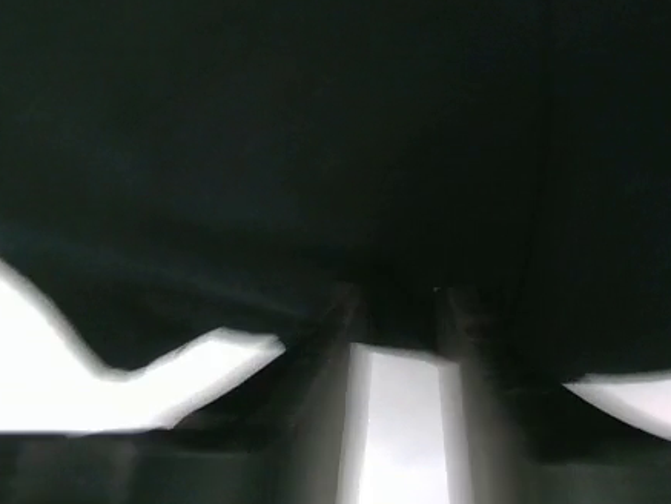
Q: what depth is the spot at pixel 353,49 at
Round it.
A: Somewhere near 16 cm.
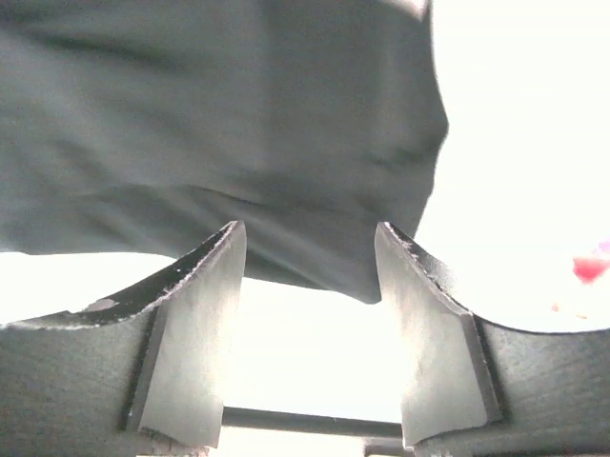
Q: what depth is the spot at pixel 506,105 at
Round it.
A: Somewhere near 21 cm.
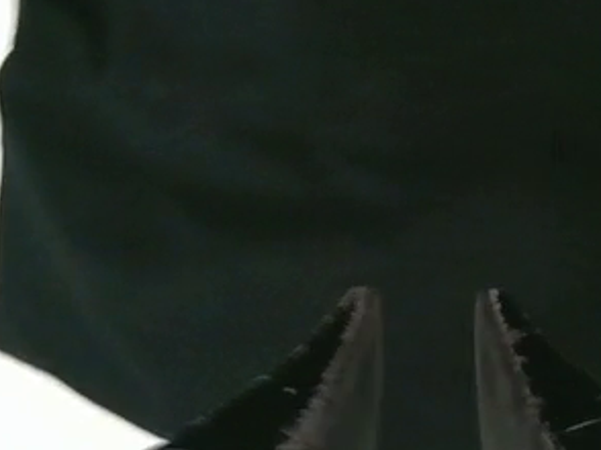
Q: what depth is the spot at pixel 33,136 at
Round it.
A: Somewhere near 32 cm.
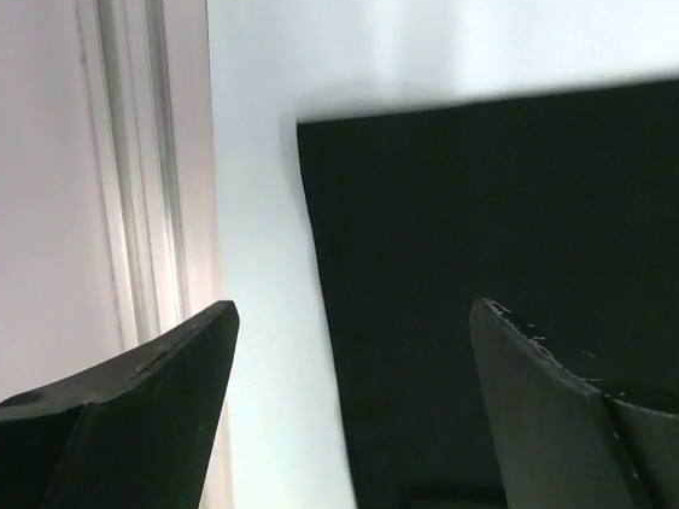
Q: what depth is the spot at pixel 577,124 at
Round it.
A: Somewhere near 20 cm.
